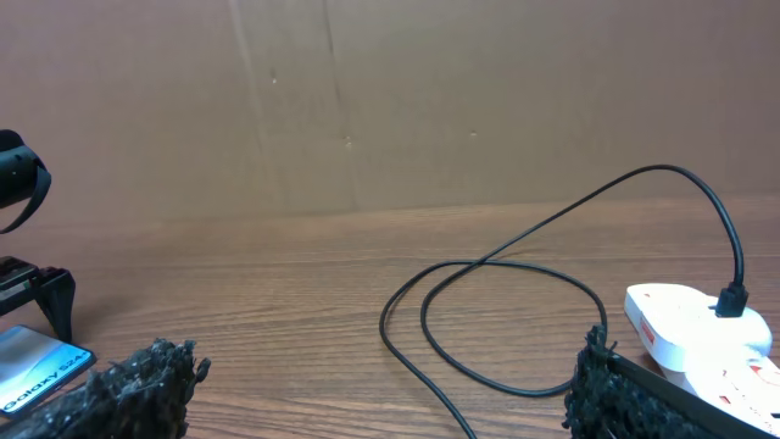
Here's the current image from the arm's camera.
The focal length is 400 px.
- How distant is the white adapter from the gripper fingertips? Roughly is fine. Write numbers in words.
- Two hundred eighty millimetres.
